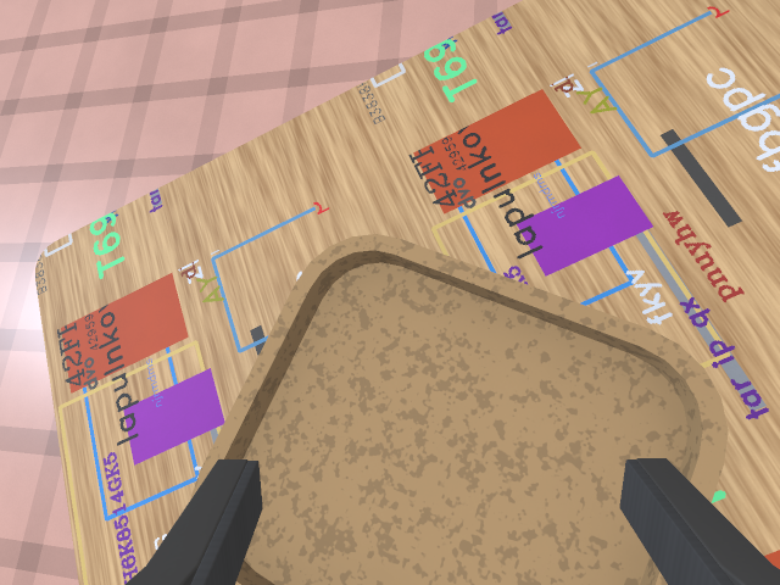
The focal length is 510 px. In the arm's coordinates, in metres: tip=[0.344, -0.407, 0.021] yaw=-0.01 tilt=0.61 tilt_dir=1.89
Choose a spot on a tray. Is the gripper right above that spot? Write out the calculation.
Tray: pixel (456, 428)
Going straight down, the gripper lands at: (471, 469)
Gap right in the image ≈ -0.005 m
Gap up in the image ≈ 0.015 m
Image right, in the arm's axes = (cos(yaw), sin(yaw)) = (cos(-0.01), sin(-0.01)) = (1.000, -0.010)
Image up, in the arm's axes = (-sin(yaw), cos(yaw)) = (0.010, 1.000)
Move = gap right × image right + gap up × image up = -0.005 × (1.000, -0.010) + 0.015 × (0.010, 1.000) = (-0.005, 0.015) m
Goal = tip + move = (0.344, -0.407) + (-0.005, 0.015) = (0.339, -0.392) m
Length of the move = √((-0.005)² + 0.015²) = 0.016 m
Lined up (within 0.02 m)? 0.016 < 0.02, so yes
